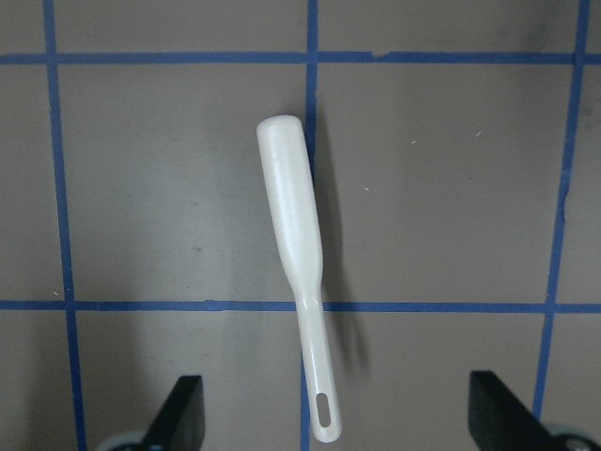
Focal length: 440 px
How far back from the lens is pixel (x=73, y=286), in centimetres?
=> around 43.7 centimetres
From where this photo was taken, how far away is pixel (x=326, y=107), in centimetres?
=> around 40.5 centimetres
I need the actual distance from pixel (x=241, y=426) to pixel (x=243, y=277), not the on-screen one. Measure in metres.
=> around 0.163 metres
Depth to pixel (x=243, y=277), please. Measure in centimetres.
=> around 43.4 centimetres
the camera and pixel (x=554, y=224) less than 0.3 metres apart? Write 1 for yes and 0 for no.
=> 0
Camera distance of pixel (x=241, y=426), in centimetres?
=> around 46.1 centimetres
